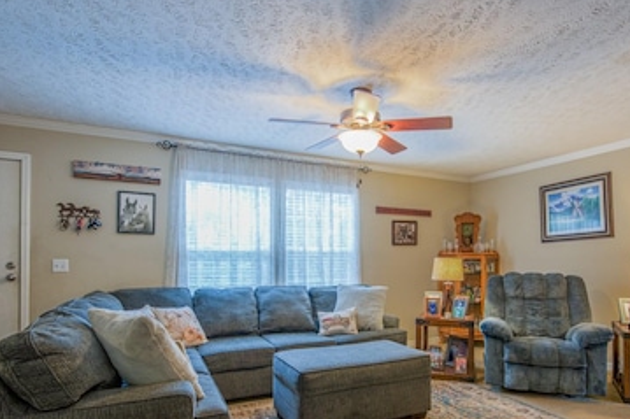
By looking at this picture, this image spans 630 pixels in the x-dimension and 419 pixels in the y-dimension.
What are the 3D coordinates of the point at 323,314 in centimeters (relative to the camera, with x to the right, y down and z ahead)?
(12, 110, 403)

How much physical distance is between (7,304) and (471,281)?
4.91m

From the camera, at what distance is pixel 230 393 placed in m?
3.22

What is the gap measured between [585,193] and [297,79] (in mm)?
3455

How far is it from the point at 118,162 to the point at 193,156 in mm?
669

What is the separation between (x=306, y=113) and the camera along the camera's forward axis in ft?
11.5

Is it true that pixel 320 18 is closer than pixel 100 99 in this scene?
Yes

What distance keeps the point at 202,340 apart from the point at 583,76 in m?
3.52

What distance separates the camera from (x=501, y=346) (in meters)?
3.29

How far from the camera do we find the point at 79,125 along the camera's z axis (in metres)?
4.00

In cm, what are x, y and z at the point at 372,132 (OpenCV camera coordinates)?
(41, -50, 275)

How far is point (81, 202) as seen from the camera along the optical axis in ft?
13.0

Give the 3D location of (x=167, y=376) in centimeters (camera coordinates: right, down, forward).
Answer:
(-71, 84, 199)

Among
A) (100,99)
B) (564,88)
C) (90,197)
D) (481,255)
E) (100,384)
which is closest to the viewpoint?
(100,384)

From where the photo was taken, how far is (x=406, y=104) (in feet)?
10.5

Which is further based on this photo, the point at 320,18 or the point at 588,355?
the point at 588,355

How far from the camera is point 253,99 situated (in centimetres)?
323

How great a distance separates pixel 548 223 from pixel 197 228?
13.1 feet

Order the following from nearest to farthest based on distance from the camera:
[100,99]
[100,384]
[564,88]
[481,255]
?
[100,384]
[564,88]
[100,99]
[481,255]

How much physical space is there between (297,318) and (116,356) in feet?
7.13

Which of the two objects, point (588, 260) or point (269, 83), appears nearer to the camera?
point (269, 83)

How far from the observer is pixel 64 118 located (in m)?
3.84

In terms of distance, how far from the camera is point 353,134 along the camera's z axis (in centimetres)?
274
